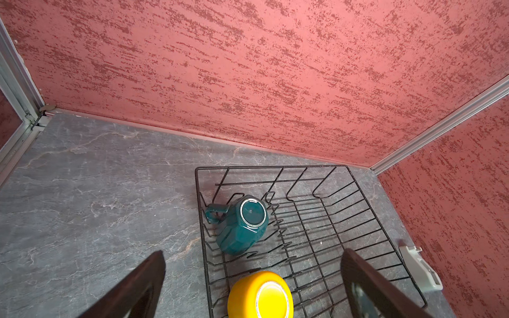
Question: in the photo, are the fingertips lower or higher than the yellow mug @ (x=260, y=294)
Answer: higher

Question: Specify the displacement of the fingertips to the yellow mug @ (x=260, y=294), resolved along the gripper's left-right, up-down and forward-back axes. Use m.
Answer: right: 0.011; down: 0.187; forward: 0.081

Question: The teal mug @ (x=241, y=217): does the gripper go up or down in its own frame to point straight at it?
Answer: down

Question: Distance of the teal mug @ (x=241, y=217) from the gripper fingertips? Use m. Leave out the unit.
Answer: 0.200

